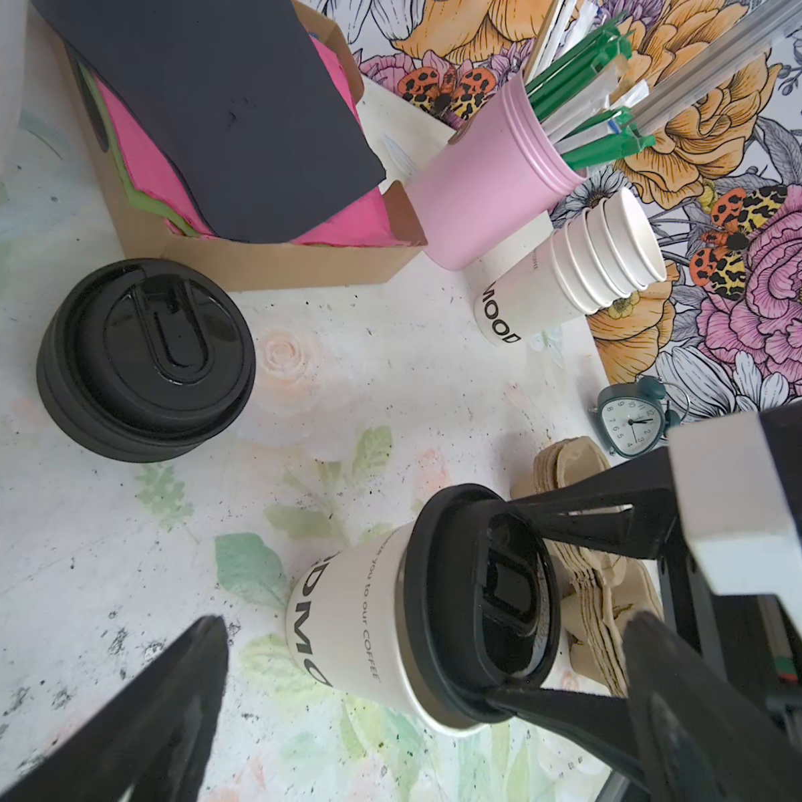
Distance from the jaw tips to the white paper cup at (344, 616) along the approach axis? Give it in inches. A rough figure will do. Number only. 3
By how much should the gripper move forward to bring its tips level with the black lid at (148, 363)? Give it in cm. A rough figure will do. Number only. 12
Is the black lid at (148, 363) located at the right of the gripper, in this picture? No.
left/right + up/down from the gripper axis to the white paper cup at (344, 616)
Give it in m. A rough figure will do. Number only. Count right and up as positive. (-0.04, -0.09)
